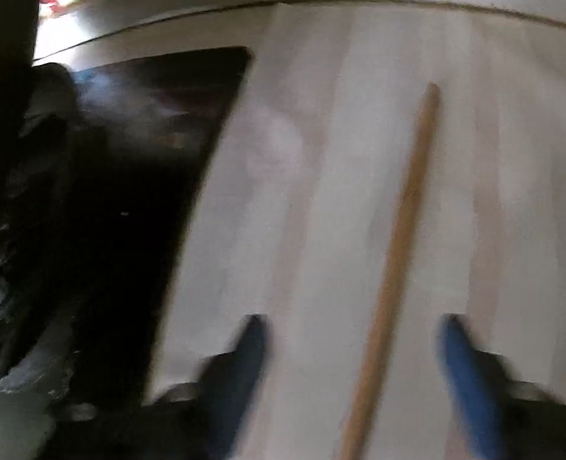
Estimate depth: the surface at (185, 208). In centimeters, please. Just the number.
17.6
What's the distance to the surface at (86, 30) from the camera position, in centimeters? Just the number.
28.8
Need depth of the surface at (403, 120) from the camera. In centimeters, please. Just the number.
16.0
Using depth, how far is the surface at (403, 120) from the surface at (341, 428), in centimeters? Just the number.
13.9
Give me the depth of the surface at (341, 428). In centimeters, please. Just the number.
12.3
